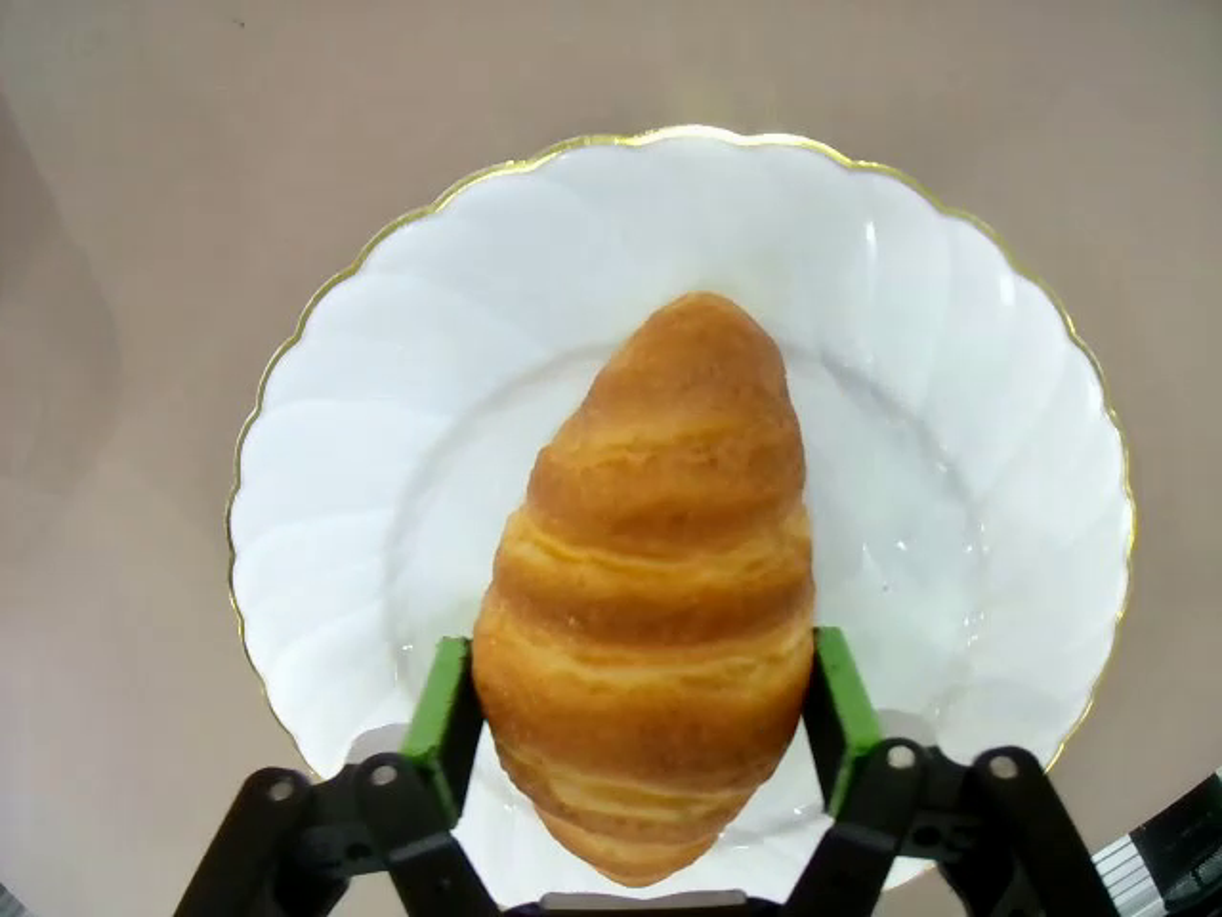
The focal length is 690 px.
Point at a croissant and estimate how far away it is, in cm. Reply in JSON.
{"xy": [642, 631], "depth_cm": 11.2}
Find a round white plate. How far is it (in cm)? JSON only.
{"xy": [969, 495], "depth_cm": 13.2}
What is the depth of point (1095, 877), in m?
0.064
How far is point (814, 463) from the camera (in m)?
0.135
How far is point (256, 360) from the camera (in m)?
0.146
